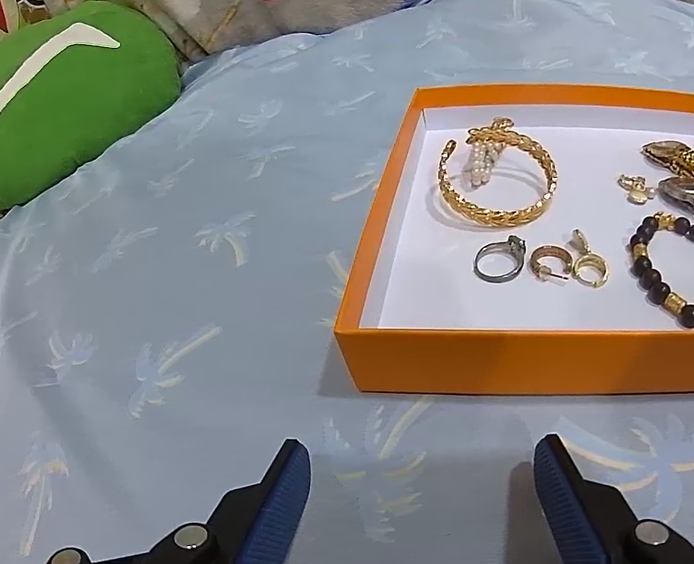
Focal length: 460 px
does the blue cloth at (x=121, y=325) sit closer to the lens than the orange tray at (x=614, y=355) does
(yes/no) no
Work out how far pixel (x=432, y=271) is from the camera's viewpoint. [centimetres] 18.9
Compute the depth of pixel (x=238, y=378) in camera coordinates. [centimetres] 17.3
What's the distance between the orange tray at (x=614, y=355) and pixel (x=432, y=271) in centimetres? 9.0
